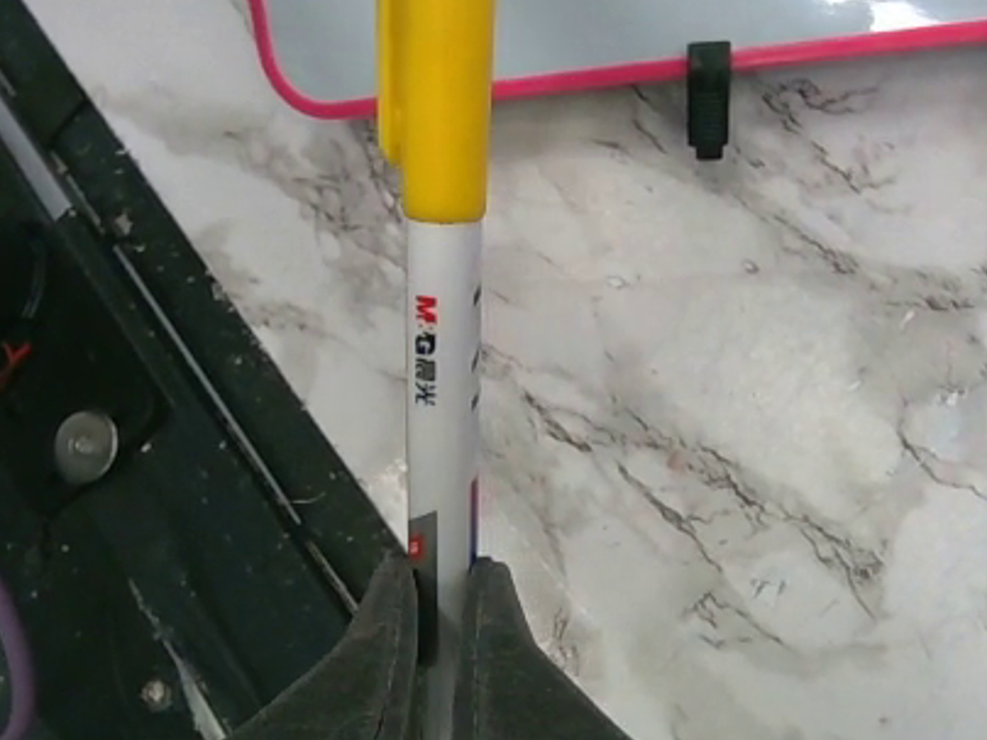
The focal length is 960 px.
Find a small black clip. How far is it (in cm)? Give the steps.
Location: (707, 54)
Edges: (709, 42), (709, 159)
Apparent size = 159 - 42 = 117 px
Physical size: about 3.6 cm
Depth = focal length * physical size / apparent size = 960 * 3.6 / 117 = 29.5 cm
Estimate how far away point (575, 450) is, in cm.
32.0
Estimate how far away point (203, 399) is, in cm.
37.5
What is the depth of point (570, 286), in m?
0.330
